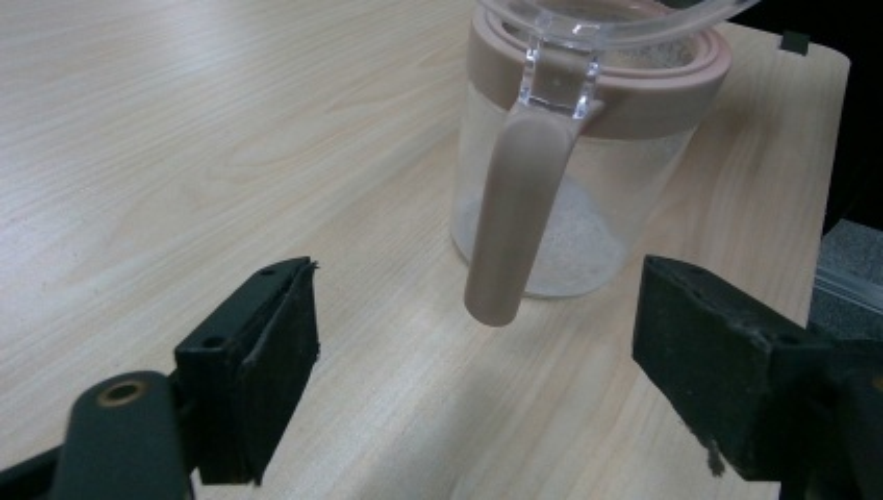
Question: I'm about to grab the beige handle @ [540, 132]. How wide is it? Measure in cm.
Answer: 1.7 centimeters

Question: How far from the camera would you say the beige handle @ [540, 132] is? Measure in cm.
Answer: 10.6 centimeters

